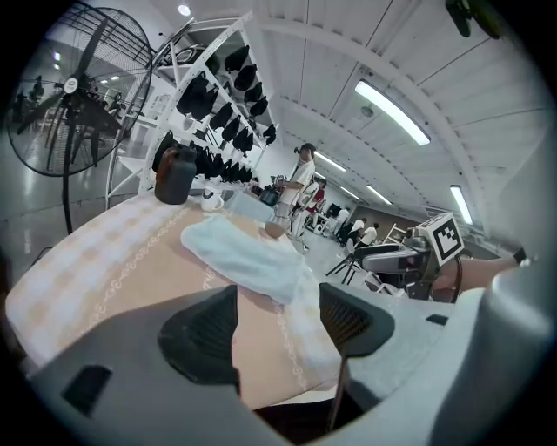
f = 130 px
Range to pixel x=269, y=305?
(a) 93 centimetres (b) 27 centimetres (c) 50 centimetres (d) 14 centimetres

b

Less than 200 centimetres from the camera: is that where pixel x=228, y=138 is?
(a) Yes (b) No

a

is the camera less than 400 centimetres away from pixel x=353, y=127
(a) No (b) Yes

b

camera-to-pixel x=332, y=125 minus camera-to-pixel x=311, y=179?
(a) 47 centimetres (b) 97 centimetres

b

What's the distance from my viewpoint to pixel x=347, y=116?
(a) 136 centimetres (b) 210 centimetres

b

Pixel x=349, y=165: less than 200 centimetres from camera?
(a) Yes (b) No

b

